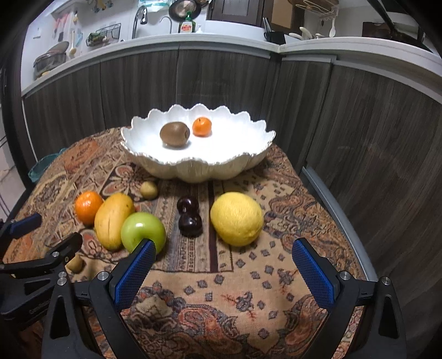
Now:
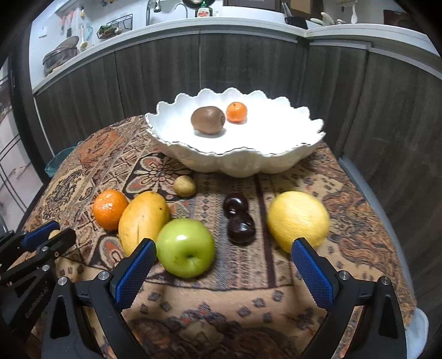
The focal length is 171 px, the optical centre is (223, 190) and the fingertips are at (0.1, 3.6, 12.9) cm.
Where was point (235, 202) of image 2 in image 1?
[186, 202]
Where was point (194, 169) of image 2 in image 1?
[157, 177]
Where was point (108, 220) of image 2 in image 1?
[86, 215]
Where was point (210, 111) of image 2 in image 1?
[176, 126]
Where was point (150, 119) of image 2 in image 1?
[124, 132]
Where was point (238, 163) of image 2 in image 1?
[188, 170]
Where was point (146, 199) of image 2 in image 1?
[117, 198]
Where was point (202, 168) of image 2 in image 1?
[162, 175]
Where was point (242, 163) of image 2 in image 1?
[192, 170]
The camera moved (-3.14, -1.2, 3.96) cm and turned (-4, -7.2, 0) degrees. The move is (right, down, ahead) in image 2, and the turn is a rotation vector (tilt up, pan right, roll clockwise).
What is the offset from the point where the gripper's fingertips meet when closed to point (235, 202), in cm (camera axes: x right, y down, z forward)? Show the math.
In image 1: (186, 202)
Lens distortion: small
Corrected for the turn = (186, 202) rotated by (4, 7.2, 0) degrees = (208, 190)
Parallax in x = 208 - 235 = -27 px
Pixels from centre = 208 - 223 = -15 px
Depth = (focal length * move right - pixels from centre * move ahead) / parallax = (171 * (-3.14) - (-15) * 3.96) / (-27) = (-536.94 - (-59.4)) / (-27) = -477.54 / (-27) = 17.7 cm
Right of the camera = (x - centre x) * depth / focal length = (235 - 223) * 17.7 / 171 = 1.2 cm
Down from the camera = (y - centre y) * depth / focal length = (202 - 190) * 17.7 / 171 = 1.2 cm
From the fingertips = (right, down, depth) - fingertips = (1.2, 1.2, 17.7) - (0.1, 3.6, 12.9) = (1.1, -2.4, 4.8) cm
Would the fingertips close on that exact spot? no
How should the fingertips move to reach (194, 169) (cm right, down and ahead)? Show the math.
In image 1: (157, 177)
Lens distortion: too large to triangulate
Depth: about 19.7 cm
Right of the camera = (x - centre x) * depth / focal length = (194 - 223) * 19.7 / 171 = -3.3 cm
Down from the camera = (y - centre y) * depth / focal length = (169 - 190) * 19.7 / 171 = -2.4 cm
From the fingertips = (right, down, depth) - fingertips = (-3.3, -2.4, 19.7) - (0.1, 3.6, 12.9) = (-3.4, -6.0, 6.8) cm
Would the fingertips close on that exact spot? no
